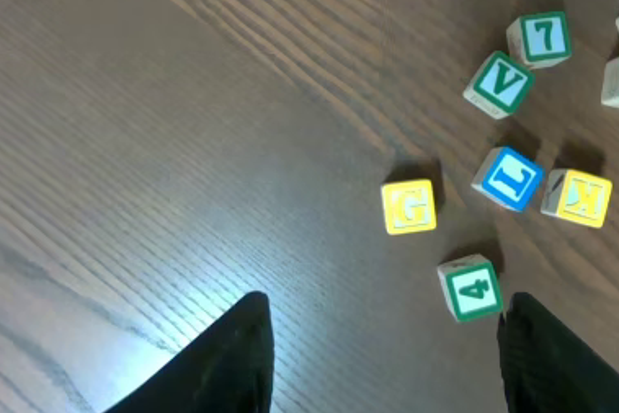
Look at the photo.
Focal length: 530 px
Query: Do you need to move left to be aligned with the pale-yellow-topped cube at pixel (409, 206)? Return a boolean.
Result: false
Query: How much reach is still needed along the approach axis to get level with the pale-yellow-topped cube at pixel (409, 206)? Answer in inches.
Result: That'd be 7.8in.
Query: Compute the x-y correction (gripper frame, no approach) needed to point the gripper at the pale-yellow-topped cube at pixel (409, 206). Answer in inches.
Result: You'd move 0.6in to the right and 4.2in down.
